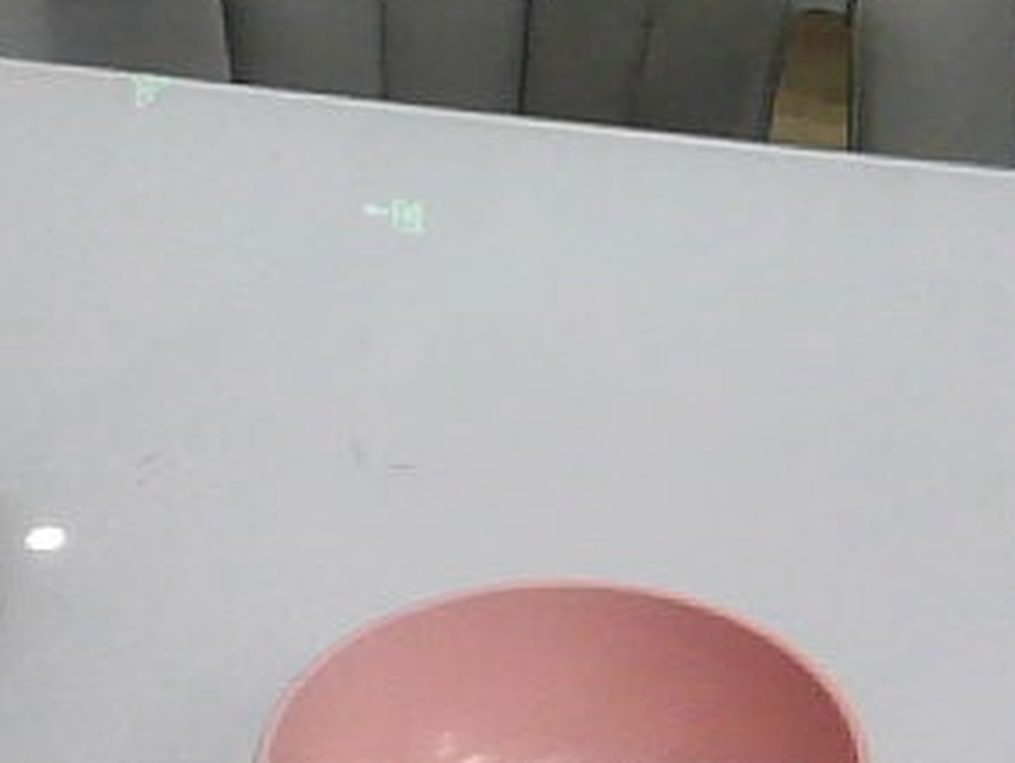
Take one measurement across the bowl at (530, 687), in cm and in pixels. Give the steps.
Physical size ≈ 13.5 cm
Opposite edges: (259, 747), (854, 732)
Apparent size = √((854 − 259)² + (747 − 732)²) = 595 px
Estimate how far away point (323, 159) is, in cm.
90.7
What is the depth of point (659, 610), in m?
0.440
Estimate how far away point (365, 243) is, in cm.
80.5
